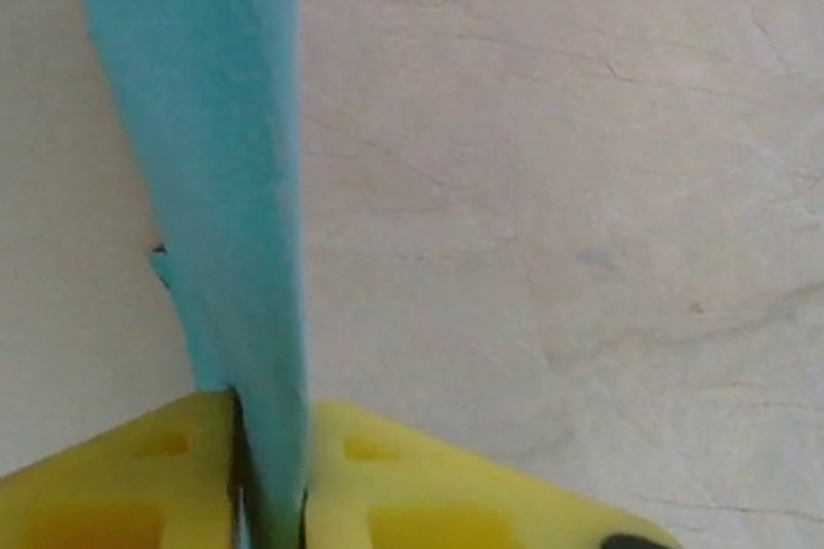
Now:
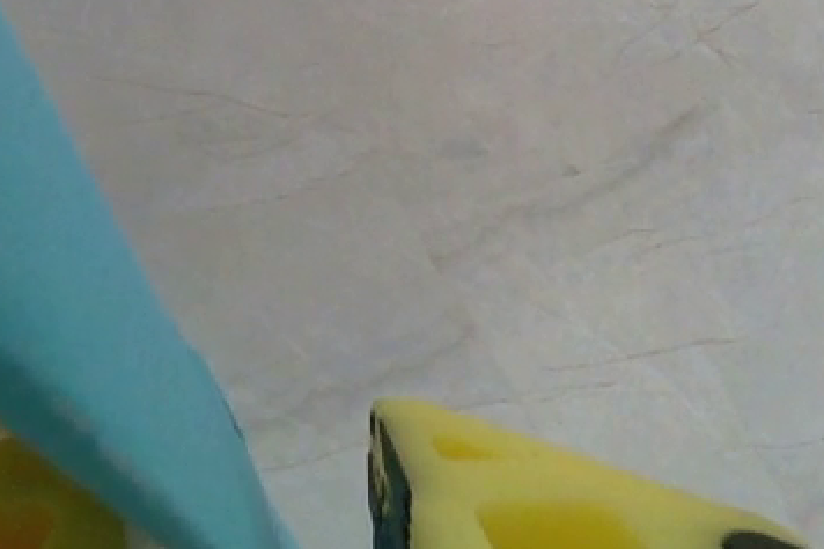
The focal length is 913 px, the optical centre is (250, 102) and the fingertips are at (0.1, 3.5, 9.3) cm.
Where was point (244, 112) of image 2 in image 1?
[404, 171]
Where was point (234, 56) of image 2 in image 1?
[407, 119]
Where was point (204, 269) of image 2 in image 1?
[335, 306]
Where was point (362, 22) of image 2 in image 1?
[529, 118]
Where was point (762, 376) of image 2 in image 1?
out of view
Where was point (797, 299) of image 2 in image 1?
out of view
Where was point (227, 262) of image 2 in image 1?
[357, 305]
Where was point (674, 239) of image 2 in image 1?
[784, 402]
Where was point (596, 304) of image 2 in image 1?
[696, 444]
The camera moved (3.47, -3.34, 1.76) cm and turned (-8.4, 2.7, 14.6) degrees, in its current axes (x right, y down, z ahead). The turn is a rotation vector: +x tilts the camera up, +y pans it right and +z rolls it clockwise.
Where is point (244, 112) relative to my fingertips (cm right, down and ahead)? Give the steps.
In image 1: (404, 171)
Lens distortion: small
Without the rotation = (404, 171) rotated by (8.4, -2.7, -14.6) degrees = (356, 3)
Shift in x = 356 - 244 = 112 px
Pixels from centre = 356 - 250 = 106 px
Depth = (focal length * move right - pixels from centre * move ahead) / shift = (913 * 3.47 - 106 * 1.76) / 112 = (3168.11 - 186.56) / 112 = 2981.55 / 112 = 26.6 cm
Right of the camera = (x - centre x) * depth / focal length = (244 - 250) * 26.6 / 913 = -0.2 cm
Down from the camera = (y - centre y) * depth / focal length = (112 - 102) * 26.6 / 913 = 0.3 cm
Offset = (right, down, depth) - fingertips = (-0.2, 0.3, 26.6) - (0.1, 3.5, 9.3) = (-0.3, -3.2, 17.3) cm
Between the fingers? no
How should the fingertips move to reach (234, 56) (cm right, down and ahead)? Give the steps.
In image 1: (407, 119)
Lens distortion: small
Without the rotation = (407, 119) rotated by (8.4, -2.7, -14.6) degrees = (347, -49)
Shift in x = 347 - 234 = 113 px
Pixels from centre = 347 - 250 = 97 px
Depth = (focal length * move right - pixels from centre * move ahead) / shift = (913 * 3.47 - 97 * 1.76) / 113 = (3168.11 - 170.72) / 113 = 2997.39 / 113 = 26.5 cm
Right of the camera = (x - centre x) * depth / focal length = (234 - 250) * 26.5 / 913 = -0.5 cm
Down from the camera = (y - centre y) * depth / focal length = (56 - 102) * 26.5 / 913 = -1.3 cm
Offset = (right, down, depth) - fingertips = (-0.5, -1.3, 26.5) - (0.1, 3.5, 9.3) = (-0.6, -4.8, 17.2) cm
Between the fingers? no
